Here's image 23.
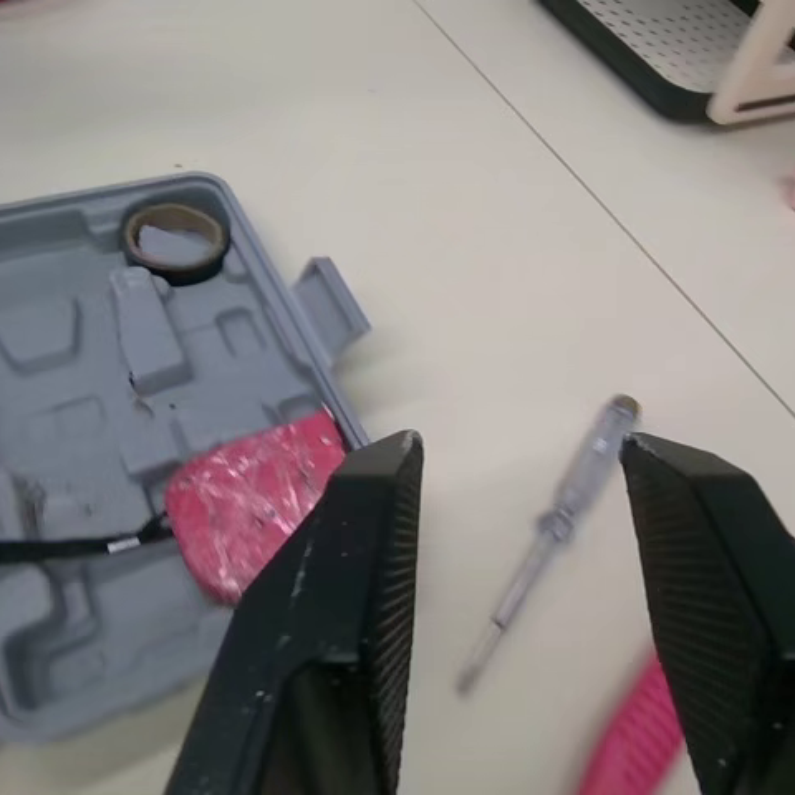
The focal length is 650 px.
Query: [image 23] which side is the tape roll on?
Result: left
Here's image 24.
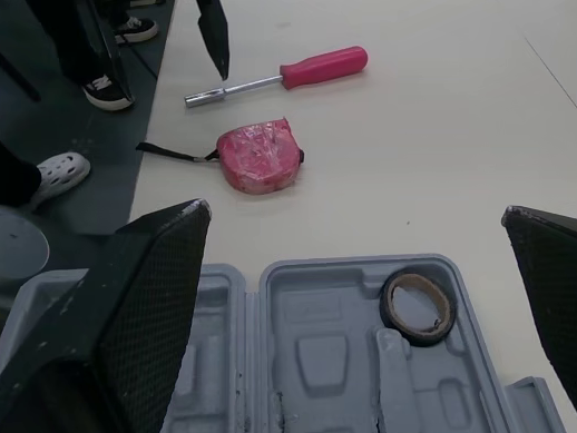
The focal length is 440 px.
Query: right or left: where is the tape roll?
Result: right
